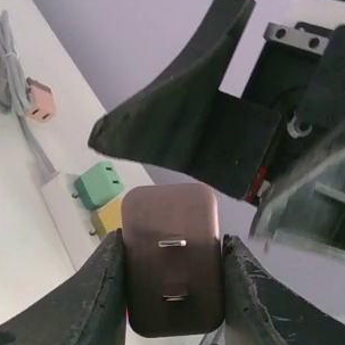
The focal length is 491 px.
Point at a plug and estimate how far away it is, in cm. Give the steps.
Pixel: (171, 264)
Opposite edges: (168, 185), (178, 335)
Apparent span = sqrt((178 - 168)**2 + (335 - 185)**2) = 150 px
Actual span ~ 3.9 cm
Depth = focal length * actual span / apparent span = 491 * 3.9 / 150 = 12.8 cm
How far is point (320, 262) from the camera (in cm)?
83.7
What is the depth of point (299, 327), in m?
0.078
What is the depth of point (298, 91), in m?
0.257
